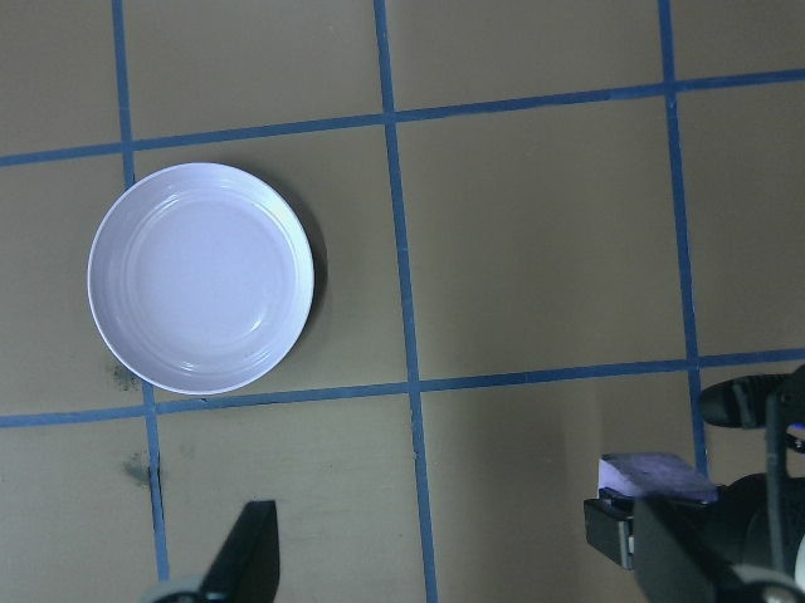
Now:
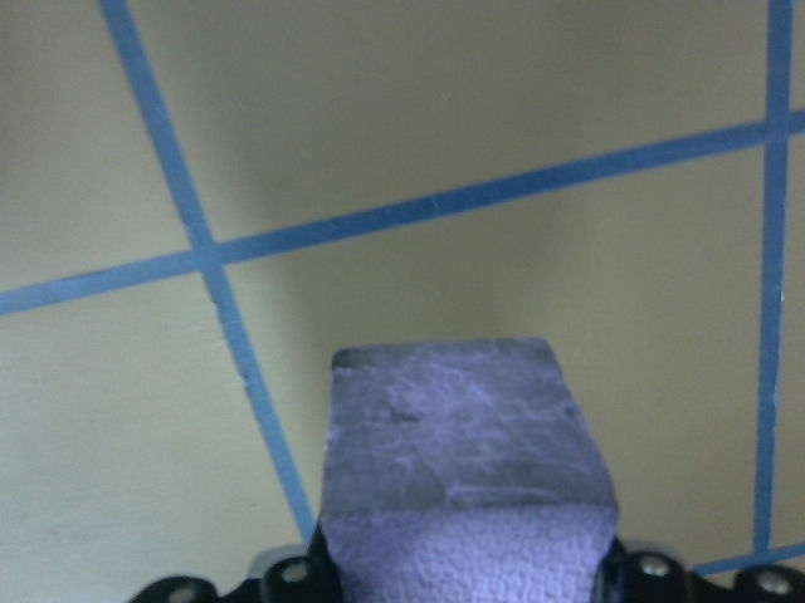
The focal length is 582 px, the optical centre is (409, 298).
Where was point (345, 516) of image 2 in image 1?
moved
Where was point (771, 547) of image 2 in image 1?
out of view
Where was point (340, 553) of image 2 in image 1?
on the gripper
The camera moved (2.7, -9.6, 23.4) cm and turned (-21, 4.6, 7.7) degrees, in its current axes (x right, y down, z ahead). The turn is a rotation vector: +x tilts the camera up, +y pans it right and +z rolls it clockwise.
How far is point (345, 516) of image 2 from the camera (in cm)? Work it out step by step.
Match in image 1: it moved, so can't triangulate
Depth: about 11.5 cm
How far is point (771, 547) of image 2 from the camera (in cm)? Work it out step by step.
Match in image 1: out of view, so can't triangulate
Depth: about 34.0 cm
